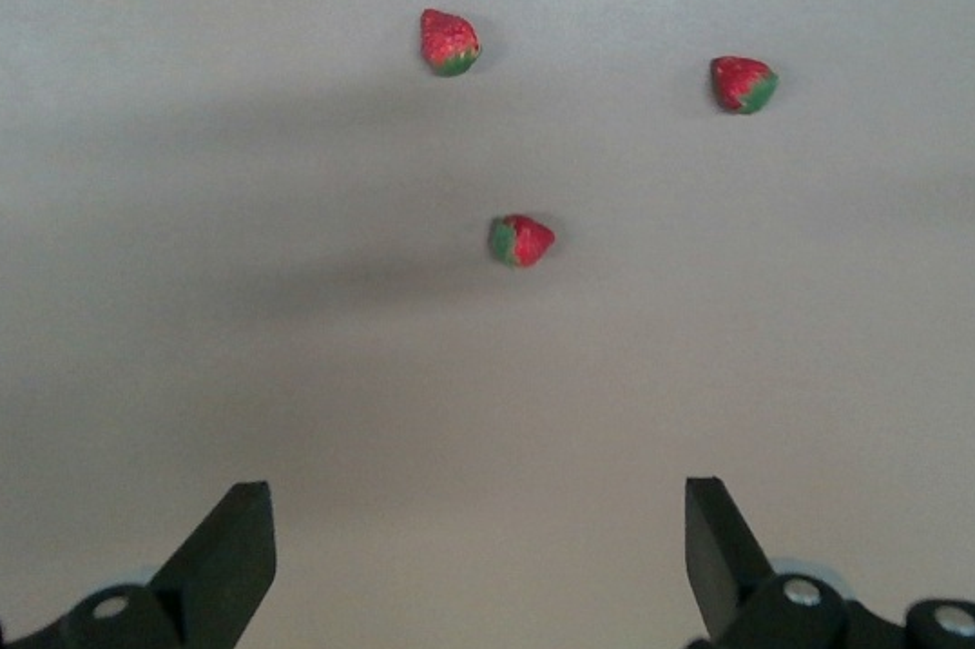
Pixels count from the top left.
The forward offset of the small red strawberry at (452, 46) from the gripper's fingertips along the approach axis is 23.9cm.
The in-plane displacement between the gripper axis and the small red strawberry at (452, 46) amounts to 2.8cm left and 13.7cm up.
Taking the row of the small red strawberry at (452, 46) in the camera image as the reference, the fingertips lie below it.
